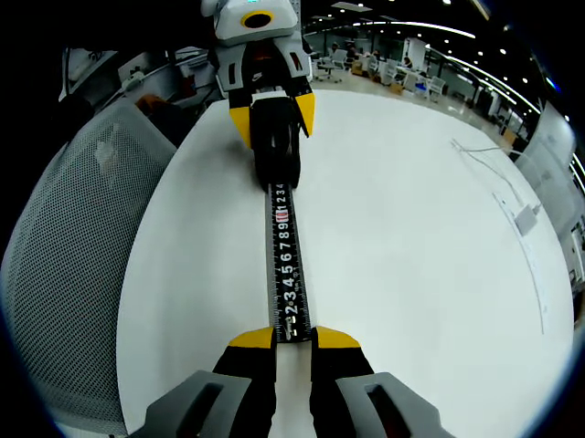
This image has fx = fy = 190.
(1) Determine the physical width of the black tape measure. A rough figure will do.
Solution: Around 1 inch across.
